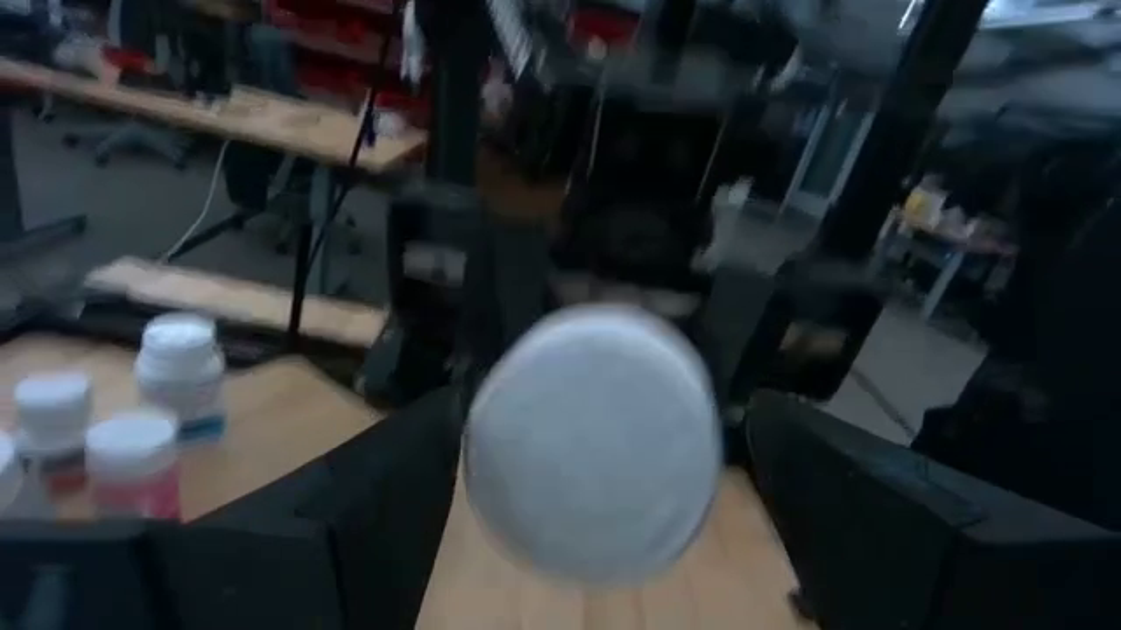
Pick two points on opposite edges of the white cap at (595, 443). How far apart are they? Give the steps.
Actual size ~ 4.3 cm
Edges: (465, 443), (720, 443)
Size in pixels = 720 - 465 = 255 px
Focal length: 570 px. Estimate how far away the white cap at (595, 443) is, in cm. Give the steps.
Depth = focal length * actual size / size in pixels = 570 * 4.3 / 255 = 9.6 cm
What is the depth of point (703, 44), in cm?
22.9
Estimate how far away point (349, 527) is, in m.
0.060
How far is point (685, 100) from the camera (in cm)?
18.8
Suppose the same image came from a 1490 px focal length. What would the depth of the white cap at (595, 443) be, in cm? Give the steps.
Depth = focal length * actual size / size in pixels = 1490 * 4.3 / 255 = 25.1 cm
